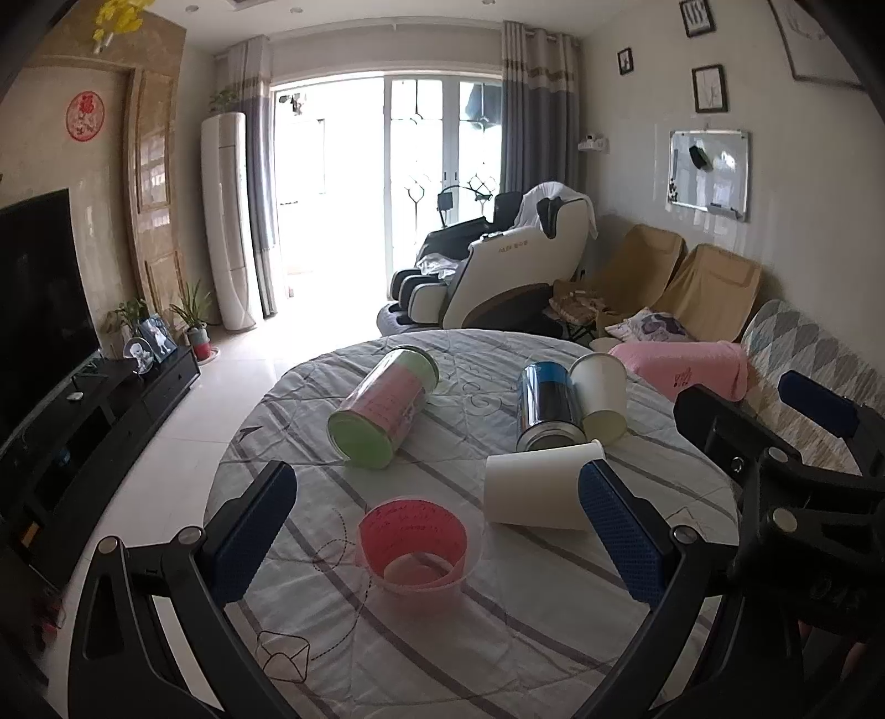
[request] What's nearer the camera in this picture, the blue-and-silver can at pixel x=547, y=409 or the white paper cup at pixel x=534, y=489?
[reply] white paper cup
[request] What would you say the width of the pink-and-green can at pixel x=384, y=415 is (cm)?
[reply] 6.0
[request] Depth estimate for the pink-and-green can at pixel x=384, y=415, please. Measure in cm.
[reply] 28.9
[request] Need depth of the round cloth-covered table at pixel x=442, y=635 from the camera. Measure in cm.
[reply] 16.4
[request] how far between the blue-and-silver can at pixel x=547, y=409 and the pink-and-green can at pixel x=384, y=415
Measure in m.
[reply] 0.145
